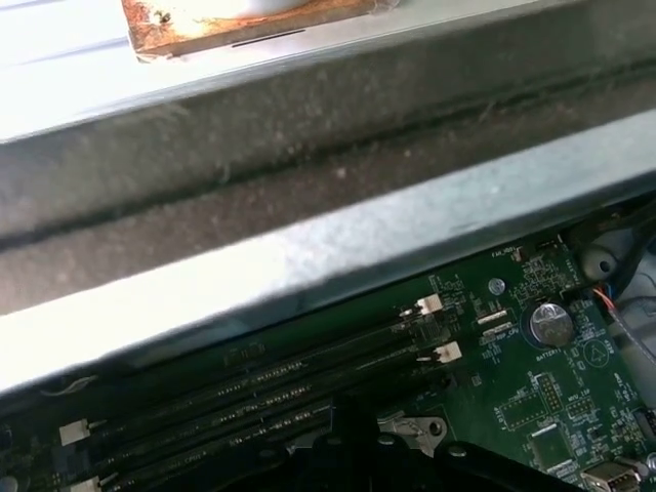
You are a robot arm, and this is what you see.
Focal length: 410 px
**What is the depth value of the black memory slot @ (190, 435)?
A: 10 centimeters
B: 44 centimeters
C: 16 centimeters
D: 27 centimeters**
C

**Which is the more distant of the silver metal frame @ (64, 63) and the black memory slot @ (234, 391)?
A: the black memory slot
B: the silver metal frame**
B

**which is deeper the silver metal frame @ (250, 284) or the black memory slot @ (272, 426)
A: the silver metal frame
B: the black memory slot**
B

